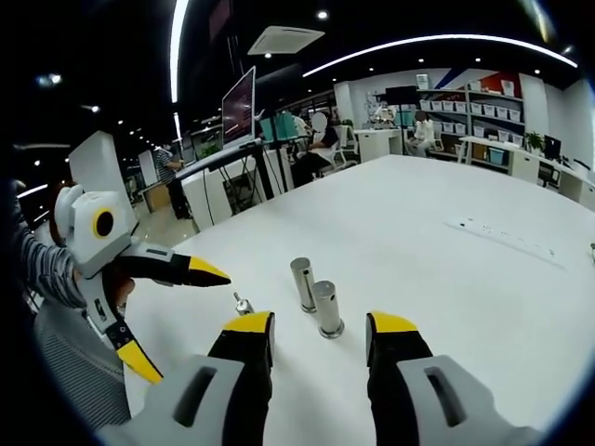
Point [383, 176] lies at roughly 61cm from the camera.
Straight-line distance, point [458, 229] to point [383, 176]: 37cm.
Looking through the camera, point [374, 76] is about 432cm away.
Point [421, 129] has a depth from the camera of 313cm.
